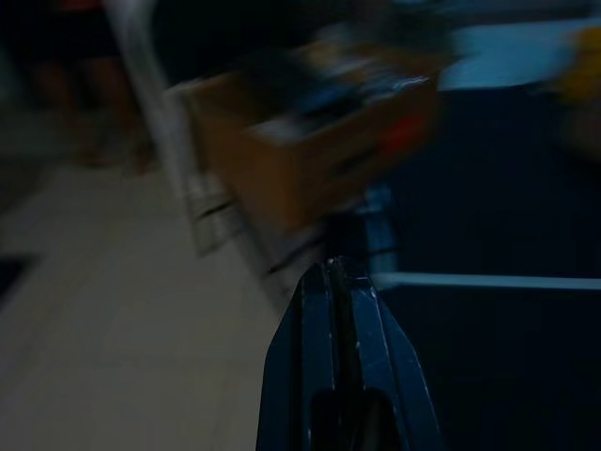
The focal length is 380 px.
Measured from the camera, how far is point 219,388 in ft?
2.858

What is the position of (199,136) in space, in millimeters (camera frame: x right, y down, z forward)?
(-203, -170, 757)

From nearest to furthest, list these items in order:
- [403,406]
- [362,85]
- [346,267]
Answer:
[403,406] < [346,267] < [362,85]

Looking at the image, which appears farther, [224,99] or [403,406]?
[224,99]

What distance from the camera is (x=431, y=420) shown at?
0.205 feet

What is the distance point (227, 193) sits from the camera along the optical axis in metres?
0.778

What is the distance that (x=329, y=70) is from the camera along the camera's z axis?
81.2 cm

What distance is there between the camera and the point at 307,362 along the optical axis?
70 millimetres

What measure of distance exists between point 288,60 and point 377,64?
0.196 m

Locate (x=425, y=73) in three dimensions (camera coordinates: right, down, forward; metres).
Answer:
(0.256, -0.312, 0.805)

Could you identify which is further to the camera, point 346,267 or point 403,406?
point 346,267

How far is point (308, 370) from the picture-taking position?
0.068 m

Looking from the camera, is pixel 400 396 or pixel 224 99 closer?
pixel 400 396

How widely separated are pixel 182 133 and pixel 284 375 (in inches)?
31.66

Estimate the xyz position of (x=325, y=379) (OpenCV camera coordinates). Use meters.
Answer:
(0.004, 0.027, 0.068)

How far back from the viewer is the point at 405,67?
32.82 inches

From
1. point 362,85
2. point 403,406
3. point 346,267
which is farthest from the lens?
point 362,85

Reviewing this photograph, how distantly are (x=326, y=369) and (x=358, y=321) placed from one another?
0.039 feet

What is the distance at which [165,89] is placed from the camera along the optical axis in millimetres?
840

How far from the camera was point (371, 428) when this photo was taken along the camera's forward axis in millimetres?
64

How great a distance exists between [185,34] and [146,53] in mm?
95

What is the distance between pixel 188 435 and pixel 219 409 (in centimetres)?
7.8

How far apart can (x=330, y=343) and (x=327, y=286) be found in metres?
0.015
